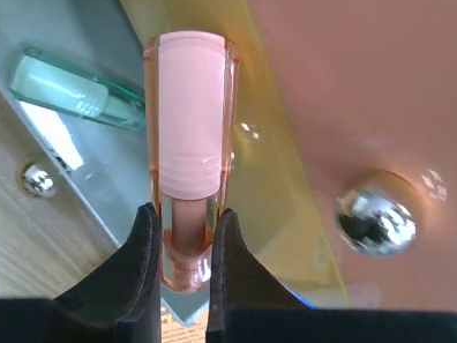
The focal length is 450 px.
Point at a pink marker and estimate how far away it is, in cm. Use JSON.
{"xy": [190, 66], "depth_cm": 12.5}
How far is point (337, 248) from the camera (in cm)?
16.2
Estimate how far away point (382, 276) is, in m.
0.152
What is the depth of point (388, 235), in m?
0.111
